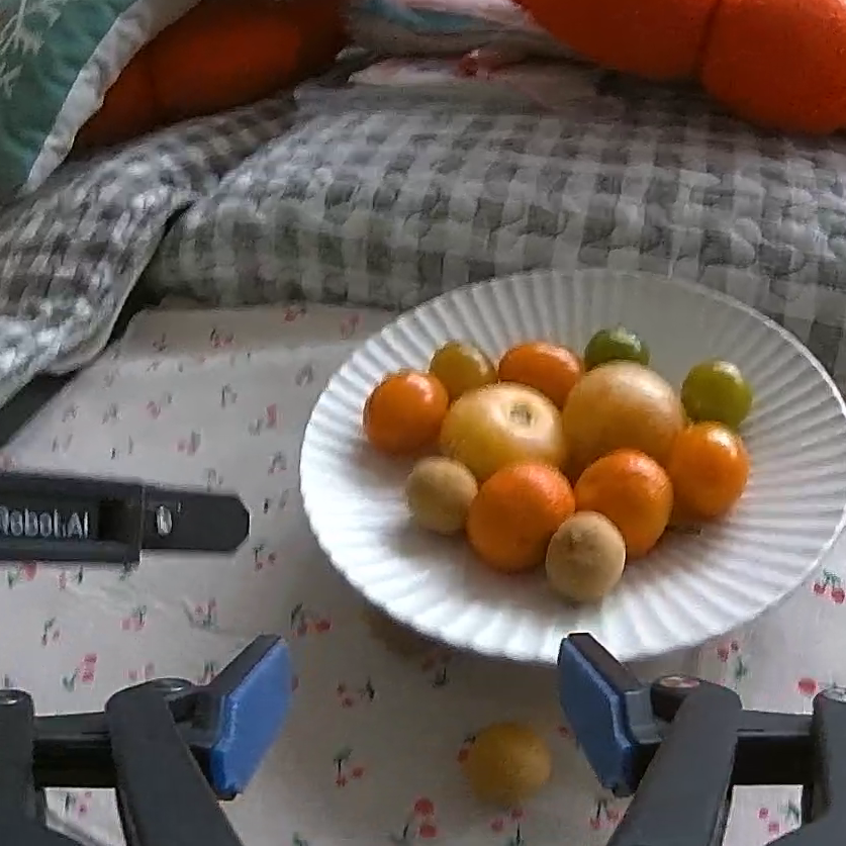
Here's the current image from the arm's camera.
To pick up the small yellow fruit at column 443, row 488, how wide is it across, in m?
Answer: 0.024 m
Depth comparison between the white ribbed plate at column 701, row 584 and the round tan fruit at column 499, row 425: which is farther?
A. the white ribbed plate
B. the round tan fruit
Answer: B
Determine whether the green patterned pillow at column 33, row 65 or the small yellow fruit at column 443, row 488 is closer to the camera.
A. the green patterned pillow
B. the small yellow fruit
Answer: B
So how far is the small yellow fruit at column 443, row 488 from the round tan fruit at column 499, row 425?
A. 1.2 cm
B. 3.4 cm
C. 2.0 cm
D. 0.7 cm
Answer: B
